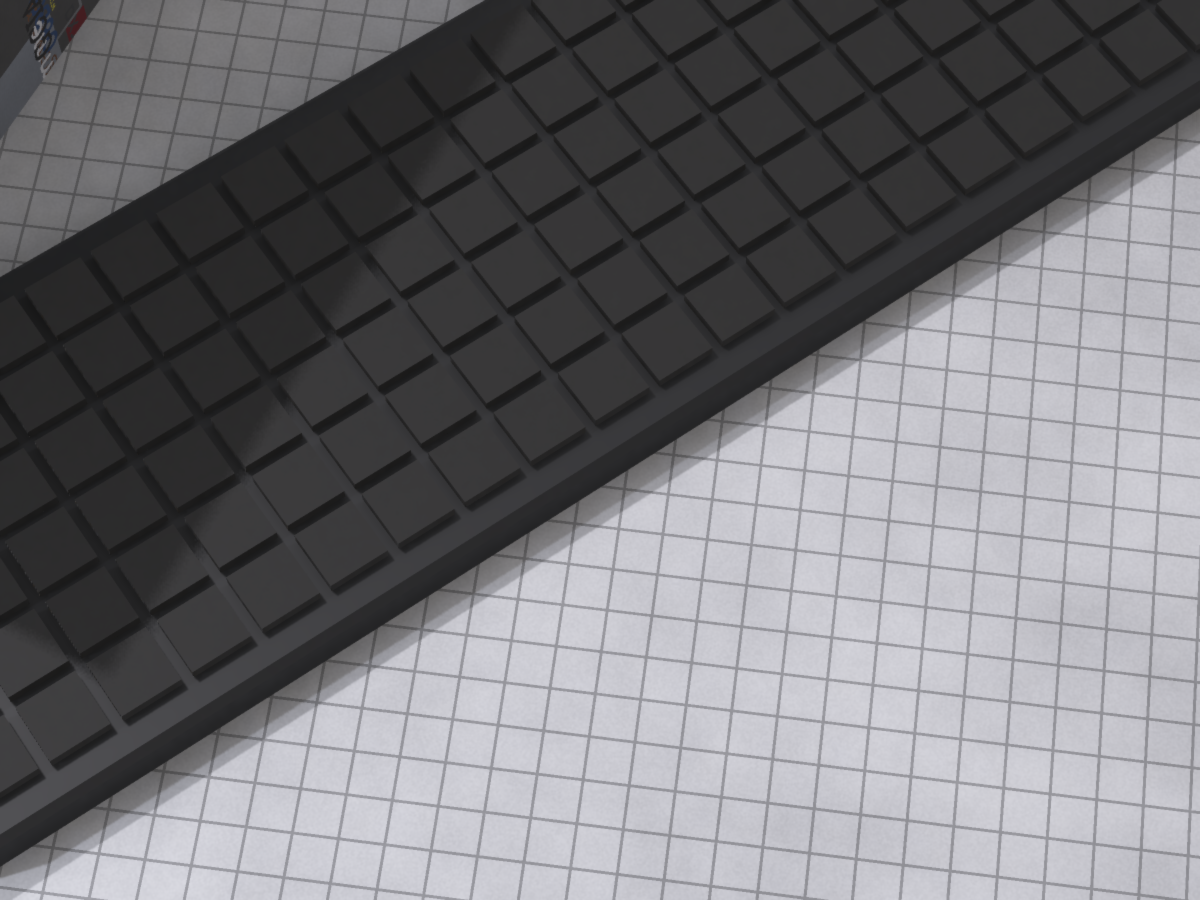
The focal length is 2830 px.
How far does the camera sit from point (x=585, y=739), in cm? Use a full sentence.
From the lens, point (x=585, y=739) is about 66.6 cm away.

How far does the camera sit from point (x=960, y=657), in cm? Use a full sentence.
From the lens, point (x=960, y=657) is about 67.6 cm away.

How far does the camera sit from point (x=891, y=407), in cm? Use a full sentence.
From the lens, point (x=891, y=407) is about 70.5 cm away.

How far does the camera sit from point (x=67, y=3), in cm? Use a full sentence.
From the lens, point (x=67, y=3) is about 74.1 cm away.

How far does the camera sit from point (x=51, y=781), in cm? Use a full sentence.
From the lens, point (x=51, y=781) is about 64.7 cm away.

